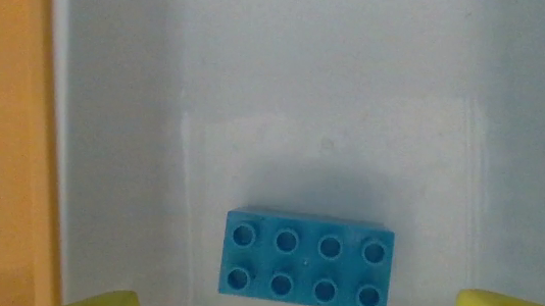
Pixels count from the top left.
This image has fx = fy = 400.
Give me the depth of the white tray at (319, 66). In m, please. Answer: 0.172 m
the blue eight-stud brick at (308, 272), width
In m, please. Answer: 0.034 m
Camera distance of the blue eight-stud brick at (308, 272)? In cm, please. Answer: 15.2 cm
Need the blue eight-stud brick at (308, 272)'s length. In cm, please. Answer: 6.3 cm
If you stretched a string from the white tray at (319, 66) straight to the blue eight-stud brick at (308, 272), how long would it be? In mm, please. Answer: 86 mm
